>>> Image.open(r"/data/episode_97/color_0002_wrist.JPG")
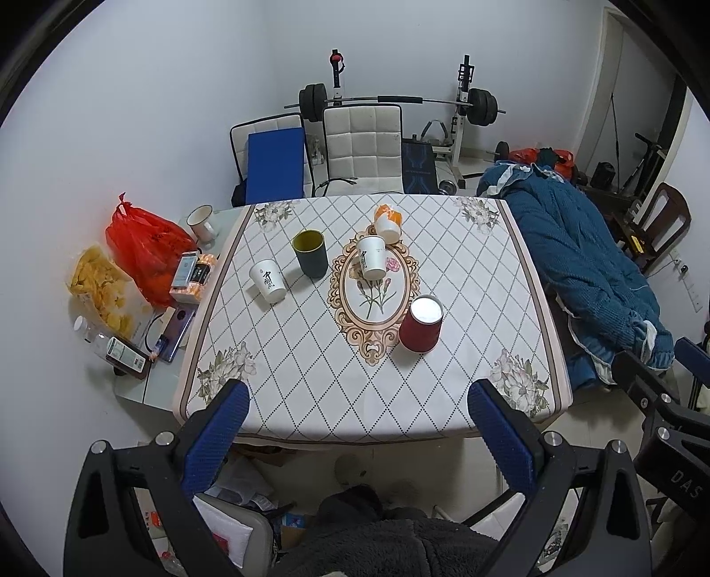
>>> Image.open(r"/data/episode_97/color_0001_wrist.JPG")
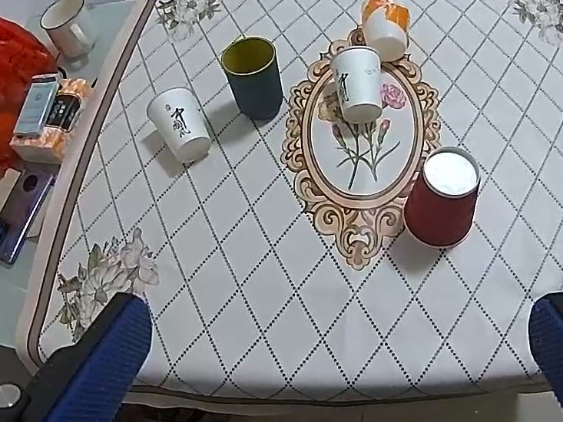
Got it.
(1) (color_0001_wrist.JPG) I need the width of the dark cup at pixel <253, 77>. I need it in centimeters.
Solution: 6.6 centimeters
